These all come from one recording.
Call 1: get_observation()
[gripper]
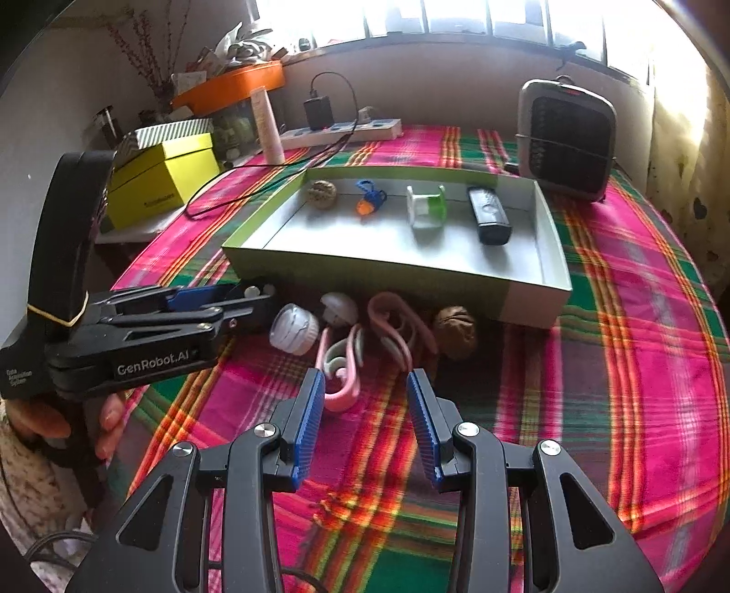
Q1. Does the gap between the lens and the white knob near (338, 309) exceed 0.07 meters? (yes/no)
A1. yes

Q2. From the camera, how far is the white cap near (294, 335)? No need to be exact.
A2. ~0.15 meters

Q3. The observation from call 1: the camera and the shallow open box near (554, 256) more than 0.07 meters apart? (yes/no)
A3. yes

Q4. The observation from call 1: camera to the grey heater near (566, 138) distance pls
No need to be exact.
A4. ~0.19 meters

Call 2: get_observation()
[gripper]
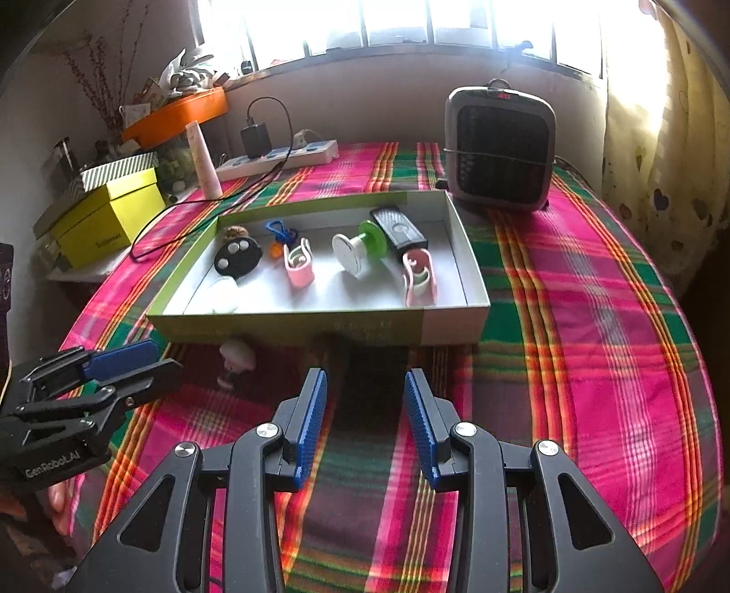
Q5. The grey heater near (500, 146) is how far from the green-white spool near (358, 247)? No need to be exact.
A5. ~0.18 meters

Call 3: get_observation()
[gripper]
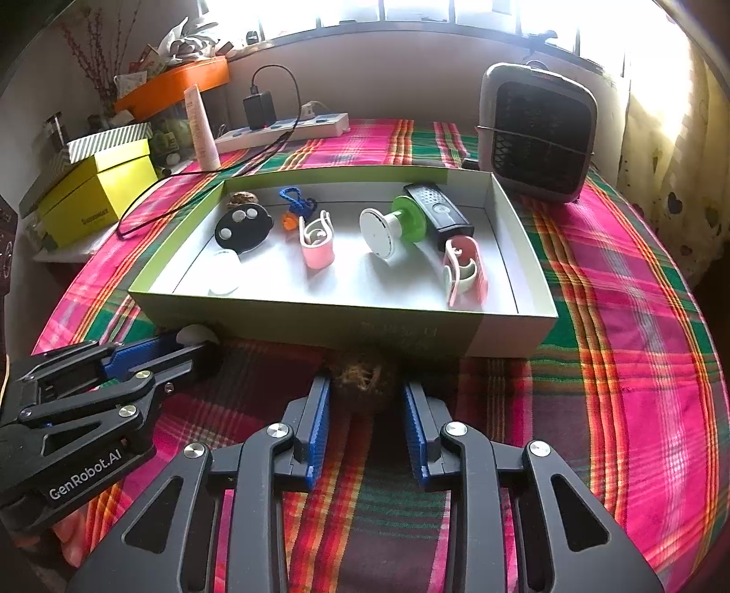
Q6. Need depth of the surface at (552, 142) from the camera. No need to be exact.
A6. ~0.18 meters

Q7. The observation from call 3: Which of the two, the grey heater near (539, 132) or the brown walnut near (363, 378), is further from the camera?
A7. the grey heater

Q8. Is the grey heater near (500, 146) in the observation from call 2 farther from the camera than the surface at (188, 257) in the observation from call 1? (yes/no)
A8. no

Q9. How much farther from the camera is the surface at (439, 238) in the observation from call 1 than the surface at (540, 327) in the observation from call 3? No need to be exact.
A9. 0.11 meters

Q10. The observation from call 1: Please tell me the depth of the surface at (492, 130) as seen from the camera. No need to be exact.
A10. ~0.44 meters

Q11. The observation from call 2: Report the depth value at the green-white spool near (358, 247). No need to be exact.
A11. ~0.20 meters

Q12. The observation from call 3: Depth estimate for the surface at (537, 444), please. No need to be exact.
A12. ~0.06 meters

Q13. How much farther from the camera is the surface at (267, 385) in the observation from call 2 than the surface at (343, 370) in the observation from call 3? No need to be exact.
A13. 0.05 meters

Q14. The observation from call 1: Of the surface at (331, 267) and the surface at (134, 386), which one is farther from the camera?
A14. the surface at (331, 267)

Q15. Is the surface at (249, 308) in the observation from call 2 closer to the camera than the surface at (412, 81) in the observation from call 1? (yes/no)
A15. yes

